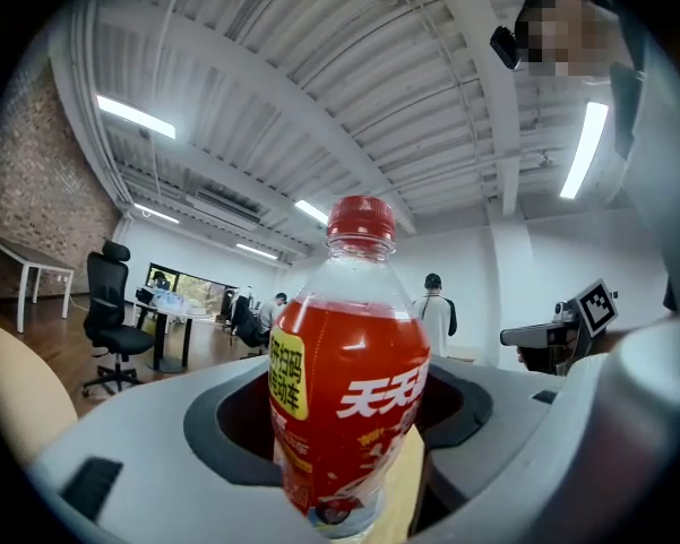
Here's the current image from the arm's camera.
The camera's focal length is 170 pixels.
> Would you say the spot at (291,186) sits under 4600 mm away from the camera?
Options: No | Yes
Yes
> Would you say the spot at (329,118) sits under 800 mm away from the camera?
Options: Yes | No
No
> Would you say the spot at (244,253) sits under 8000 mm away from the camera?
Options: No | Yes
Yes
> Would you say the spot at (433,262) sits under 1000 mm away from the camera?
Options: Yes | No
No
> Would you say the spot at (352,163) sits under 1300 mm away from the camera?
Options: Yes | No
No
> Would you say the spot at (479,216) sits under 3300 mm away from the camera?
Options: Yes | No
Yes
